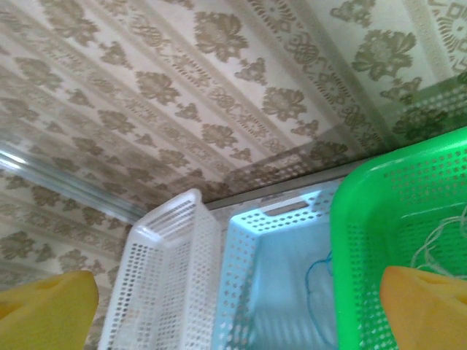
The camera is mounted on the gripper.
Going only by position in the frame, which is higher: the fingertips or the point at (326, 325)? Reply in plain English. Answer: In the frame, the fingertips appear higher than the point at (326, 325).
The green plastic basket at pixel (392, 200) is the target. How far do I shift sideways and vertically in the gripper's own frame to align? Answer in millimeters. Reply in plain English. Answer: Shift 202mm right and 112mm down.
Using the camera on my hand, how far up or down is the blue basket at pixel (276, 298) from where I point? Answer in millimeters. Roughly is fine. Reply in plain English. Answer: The blue basket at pixel (276, 298) is 298mm down.
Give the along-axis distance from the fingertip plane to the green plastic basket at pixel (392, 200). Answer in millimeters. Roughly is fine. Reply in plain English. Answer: Roughly 243mm.
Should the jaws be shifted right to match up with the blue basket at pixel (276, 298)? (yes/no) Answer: yes
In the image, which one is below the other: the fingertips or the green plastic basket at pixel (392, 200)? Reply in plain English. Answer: In the image, the fingertips are below the green plastic basket at pixel (392, 200).
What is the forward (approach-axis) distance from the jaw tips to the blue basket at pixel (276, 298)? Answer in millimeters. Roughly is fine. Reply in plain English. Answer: 256mm from the fingertips.
